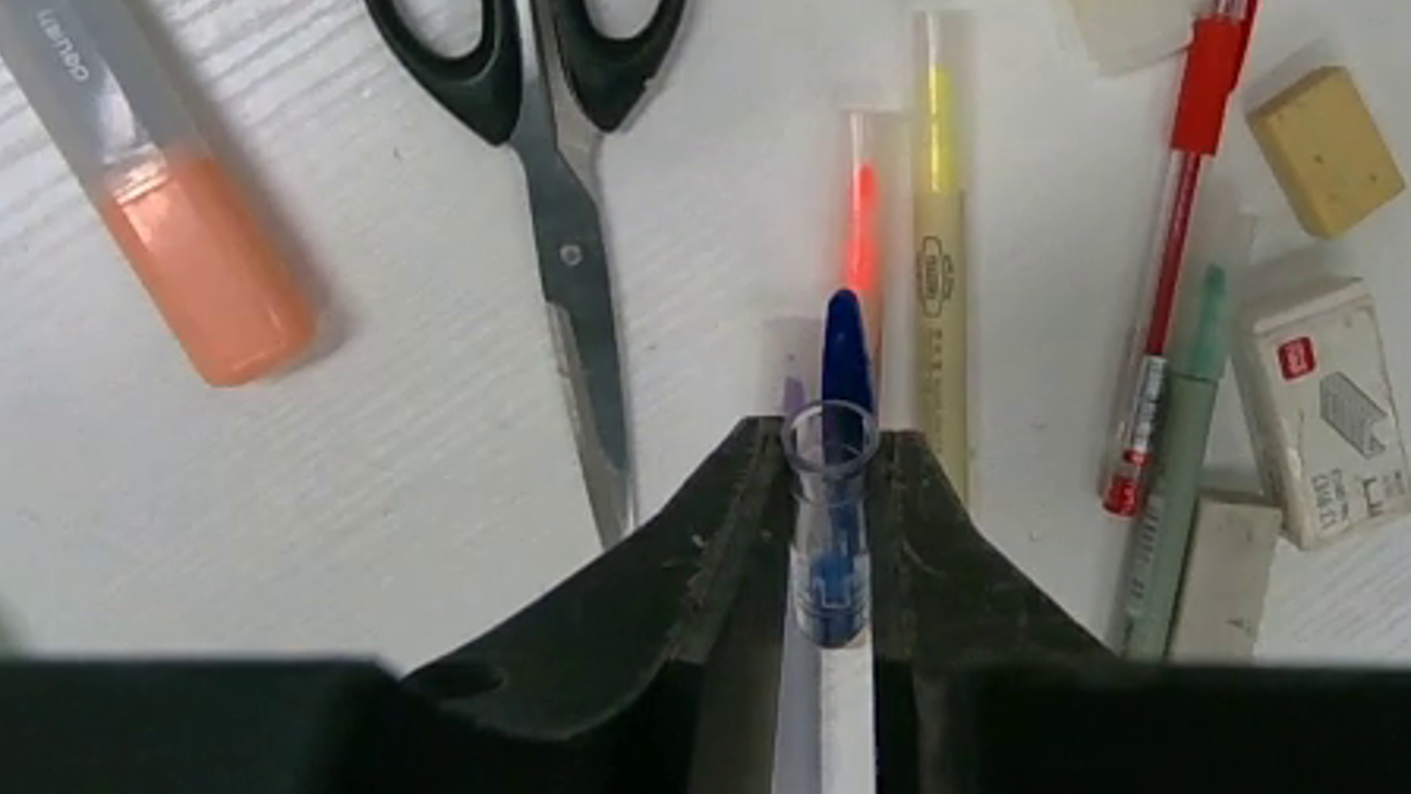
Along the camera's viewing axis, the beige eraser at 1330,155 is 27.0 cm out.
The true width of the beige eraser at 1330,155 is 2.4 cm.
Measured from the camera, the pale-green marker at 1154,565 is 28.1 cm away.
